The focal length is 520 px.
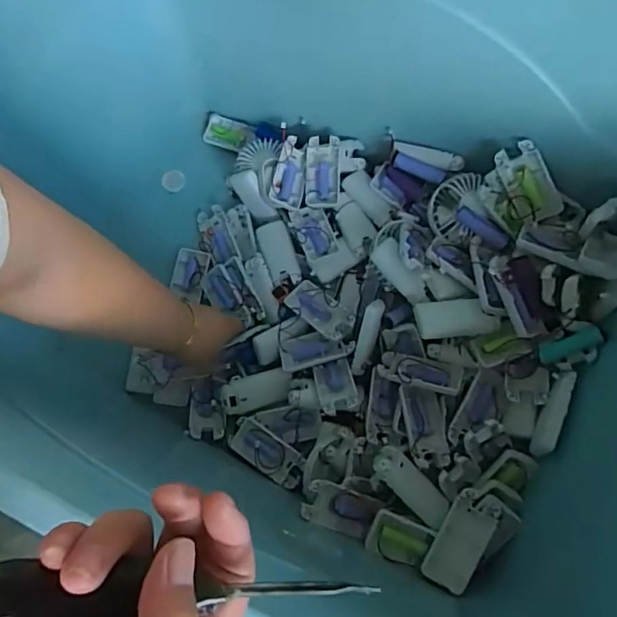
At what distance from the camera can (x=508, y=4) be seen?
428mm

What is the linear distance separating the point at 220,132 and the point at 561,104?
1.537 ft

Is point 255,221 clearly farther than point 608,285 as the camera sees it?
Yes

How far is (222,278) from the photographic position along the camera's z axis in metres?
0.694

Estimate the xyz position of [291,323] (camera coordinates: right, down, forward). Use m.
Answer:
(-0.022, 0.019, 0.658)

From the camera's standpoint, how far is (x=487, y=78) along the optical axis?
0.501 metres

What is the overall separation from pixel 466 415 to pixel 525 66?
0.353 m

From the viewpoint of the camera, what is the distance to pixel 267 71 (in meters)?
0.656

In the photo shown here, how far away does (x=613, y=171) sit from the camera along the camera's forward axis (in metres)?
0.510

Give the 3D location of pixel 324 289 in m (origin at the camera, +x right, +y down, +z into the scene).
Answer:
(0.021, -0.025, 0.669)

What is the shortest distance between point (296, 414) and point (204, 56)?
1.546 ft

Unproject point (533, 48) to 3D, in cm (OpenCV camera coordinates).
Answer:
(19.7, -22.7, 45.3)

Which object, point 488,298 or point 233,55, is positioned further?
point 233,55

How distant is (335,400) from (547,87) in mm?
383

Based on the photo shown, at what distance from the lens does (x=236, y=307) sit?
684 millimetres

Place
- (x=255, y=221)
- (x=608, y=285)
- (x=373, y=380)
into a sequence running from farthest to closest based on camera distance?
(x=255, y=221) > (x=373, y=380) > (x=608, y=285)

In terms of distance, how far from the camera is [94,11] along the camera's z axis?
1.950ft

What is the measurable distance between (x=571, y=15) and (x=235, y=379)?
49.9 centimetres

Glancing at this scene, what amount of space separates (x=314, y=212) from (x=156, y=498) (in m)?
0.530

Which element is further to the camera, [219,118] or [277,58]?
[219,118]

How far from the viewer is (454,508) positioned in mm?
517

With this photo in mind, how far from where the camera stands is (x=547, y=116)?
505 millimetres

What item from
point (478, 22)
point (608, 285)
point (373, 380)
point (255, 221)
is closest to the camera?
point (478, 22)
